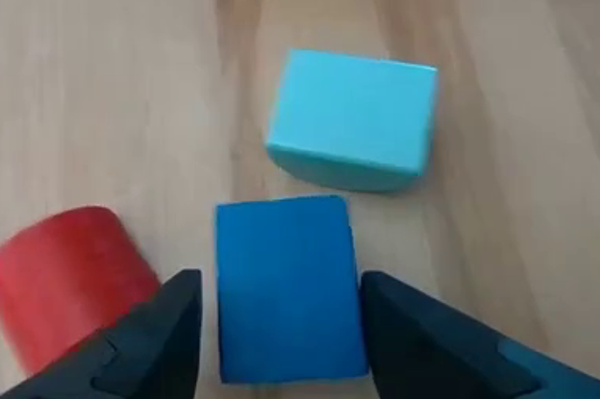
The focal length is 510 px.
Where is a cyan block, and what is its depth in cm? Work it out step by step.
Pixel: (351, 117)
Opposite edges: (271, 112), (430, 133)
Span in the image = sqrt((430 - 271)^2 + (133 - 112)^2) = 160 px
Real span ≈ 3.7 cm
Depth = focal length * real span / span in the image = 510 * 3.7 / 160 = 11.8 cm
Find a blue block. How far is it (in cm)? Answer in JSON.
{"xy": [288, 289], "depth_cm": 10.6}
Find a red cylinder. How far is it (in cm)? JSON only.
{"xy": [63, 281], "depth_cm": 11.1}
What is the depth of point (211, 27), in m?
0.15
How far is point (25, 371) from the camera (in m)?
0.11
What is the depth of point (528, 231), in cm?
12.4
